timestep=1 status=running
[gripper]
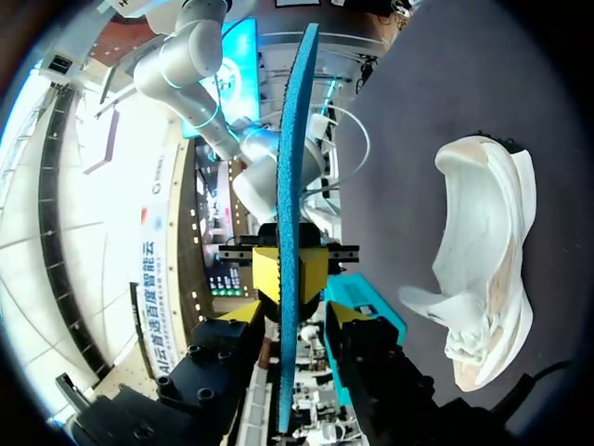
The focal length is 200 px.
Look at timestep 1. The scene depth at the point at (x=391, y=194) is 0.44 meters.
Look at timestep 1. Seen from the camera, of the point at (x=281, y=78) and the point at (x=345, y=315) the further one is the point at (x=281, y=78).
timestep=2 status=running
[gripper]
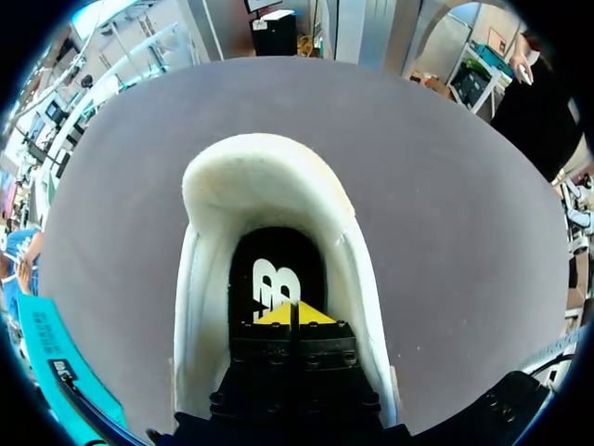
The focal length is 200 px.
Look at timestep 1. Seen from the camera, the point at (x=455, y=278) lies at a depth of 0.14 meters.
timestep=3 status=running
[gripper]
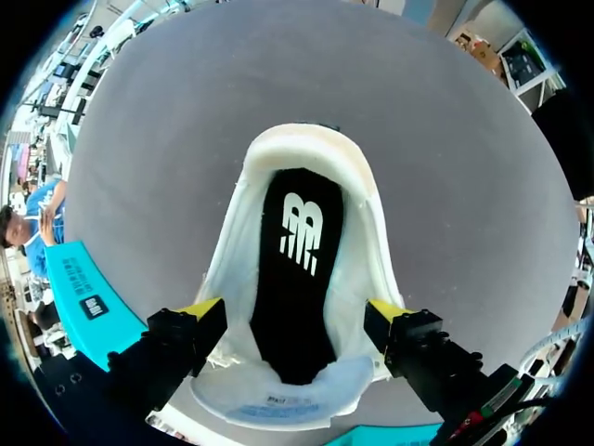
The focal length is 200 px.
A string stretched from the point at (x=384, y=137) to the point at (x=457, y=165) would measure 0.09 meters.
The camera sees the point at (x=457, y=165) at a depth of 0.15 meters.
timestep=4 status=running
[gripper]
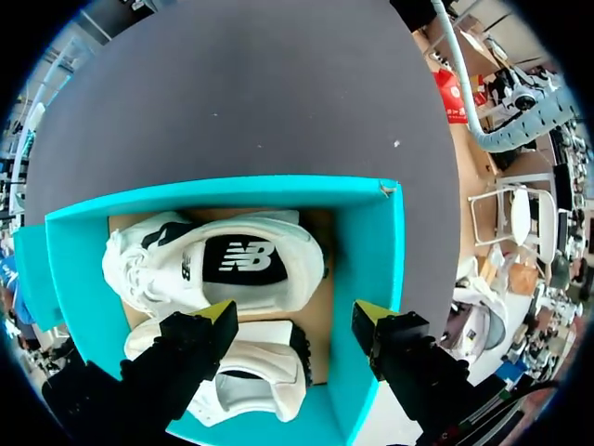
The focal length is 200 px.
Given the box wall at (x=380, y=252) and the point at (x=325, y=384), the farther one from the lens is the point at (x=325, y=384).
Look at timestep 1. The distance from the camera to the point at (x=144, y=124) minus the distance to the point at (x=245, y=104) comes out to 3.39 meters.
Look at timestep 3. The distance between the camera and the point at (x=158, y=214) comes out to 0.21 meters.
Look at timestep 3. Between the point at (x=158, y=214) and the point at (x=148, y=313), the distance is 0.18 meters.
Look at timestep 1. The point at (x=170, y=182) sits 5.93 meters from the camera.
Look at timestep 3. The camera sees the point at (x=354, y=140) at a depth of 0.17 meters.
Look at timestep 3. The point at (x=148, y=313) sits 0.24 meters from the camera.
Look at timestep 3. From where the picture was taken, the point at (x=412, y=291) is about 0.17 meters away.
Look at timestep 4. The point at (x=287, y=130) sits 0.23 meters from the camera.
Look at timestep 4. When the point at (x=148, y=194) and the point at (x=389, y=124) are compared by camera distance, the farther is the point at (x=389, y=124).
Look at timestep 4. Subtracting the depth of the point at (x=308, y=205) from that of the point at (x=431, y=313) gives 0.08 meters.
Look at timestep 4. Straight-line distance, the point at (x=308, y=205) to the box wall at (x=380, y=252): 0.09 meters.
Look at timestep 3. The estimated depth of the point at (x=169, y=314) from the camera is 0.07 meters.
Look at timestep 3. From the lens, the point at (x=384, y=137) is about 0.16 meters away.
